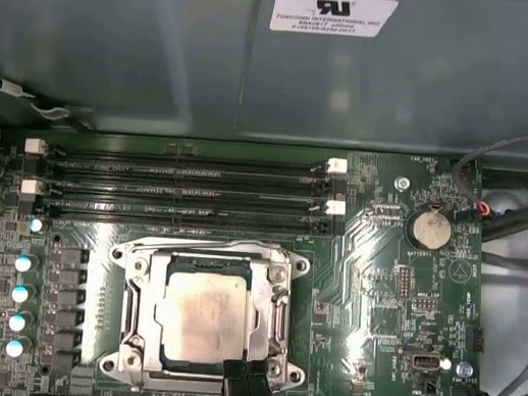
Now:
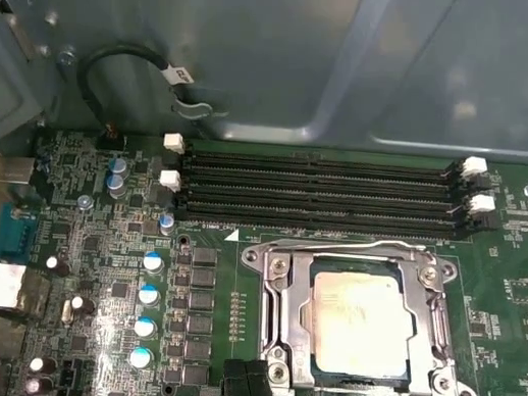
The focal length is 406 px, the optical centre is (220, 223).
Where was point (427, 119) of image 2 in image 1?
[288, 122]
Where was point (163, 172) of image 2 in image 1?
[24, 182]
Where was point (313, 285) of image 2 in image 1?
[168, 284]
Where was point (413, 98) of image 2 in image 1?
[262, 109]
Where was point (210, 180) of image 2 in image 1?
[80, 179]
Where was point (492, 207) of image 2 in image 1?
[343, 213]
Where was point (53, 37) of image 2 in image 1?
out of view
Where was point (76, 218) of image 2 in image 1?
out of view
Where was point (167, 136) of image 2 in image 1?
[28, 141]
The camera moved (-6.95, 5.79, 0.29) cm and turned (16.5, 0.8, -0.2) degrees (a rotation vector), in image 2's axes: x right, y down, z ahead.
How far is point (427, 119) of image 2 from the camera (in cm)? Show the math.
Match in image 1: (288, 122)
Lens distortion: small
Without the rotation = (288, 122) rotated by (-16.5, -0.8, 0.2) degrees = (280, 241)
Shift in x = 280 − 427 = -147 px
Pixels from centre = 280 − 220 = 60 px
Depth = (focal length × move right − pixels from centre × move ahead) ÷ shift = (406 × (-6.95) − 60 × 0.29) ÷ (-147) = (-2821.7 − 17.4) ÷ (-147) = -2839.1 ÷ (-147) = 19.3 cm
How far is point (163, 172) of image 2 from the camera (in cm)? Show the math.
Match in image 1: (24, 182)
Lens distortion: small
Without the rotation = (24, 182) rotated by (-16.5, -0.8, 0.2) degrees = (14, 299)
Shift in x = 14 − 163 = -149 px
Pixels from centre = 14 − 220 = -206 px
Depth = (focal length × move right − pixels from centre × move ahead) ÷ shift = (406 × (-6.95) − (-206) × 0.29) ÷ (-149) = (-2821.7 − (-59.74)) ÷ (-149) = -2761.96 ÷ (-149) = 18.5 cm
